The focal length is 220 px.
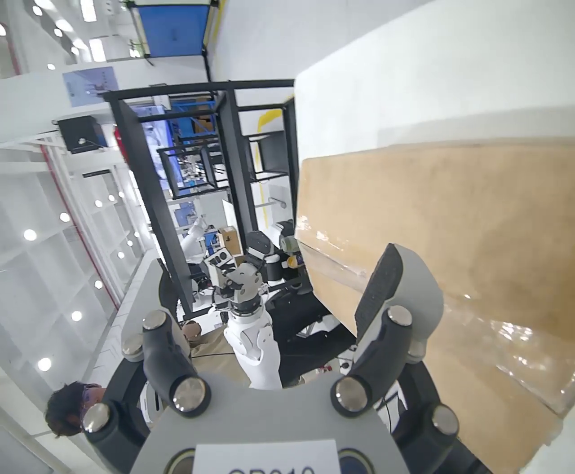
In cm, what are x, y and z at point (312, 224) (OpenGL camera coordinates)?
(5.1, 1.7, -32.8)

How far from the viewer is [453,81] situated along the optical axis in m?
0.24

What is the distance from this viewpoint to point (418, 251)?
0.566 ft

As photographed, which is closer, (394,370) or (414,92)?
(394,370)

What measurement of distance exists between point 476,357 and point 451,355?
0.83 inches

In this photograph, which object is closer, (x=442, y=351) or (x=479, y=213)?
(x=479, y=213)

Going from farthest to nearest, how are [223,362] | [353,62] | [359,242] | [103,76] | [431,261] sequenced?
[103,76]
[223,362]
[353,62]
[359,242]
[431,261]

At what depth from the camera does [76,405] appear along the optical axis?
2.355 feet

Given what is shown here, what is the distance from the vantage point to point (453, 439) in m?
0.05

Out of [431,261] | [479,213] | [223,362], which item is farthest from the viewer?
[223,362]

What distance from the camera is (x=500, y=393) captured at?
5.33 inches

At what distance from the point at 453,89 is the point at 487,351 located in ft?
0.97

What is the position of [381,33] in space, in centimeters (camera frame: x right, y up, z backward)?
(16.6, 32.5, -31.7)

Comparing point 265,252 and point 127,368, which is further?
point 265,252

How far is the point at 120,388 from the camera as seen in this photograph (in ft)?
0.22

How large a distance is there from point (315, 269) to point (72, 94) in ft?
12.36

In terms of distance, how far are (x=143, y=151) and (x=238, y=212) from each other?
0.45 meters

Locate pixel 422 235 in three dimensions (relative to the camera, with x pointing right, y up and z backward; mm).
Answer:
(113, 1, -167)

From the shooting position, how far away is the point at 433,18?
0.24 m

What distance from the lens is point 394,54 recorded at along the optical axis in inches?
12.12

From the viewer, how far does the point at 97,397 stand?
0.80 m

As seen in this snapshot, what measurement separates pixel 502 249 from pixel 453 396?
140 millimetres

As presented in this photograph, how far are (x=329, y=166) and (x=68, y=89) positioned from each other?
12.425 ft
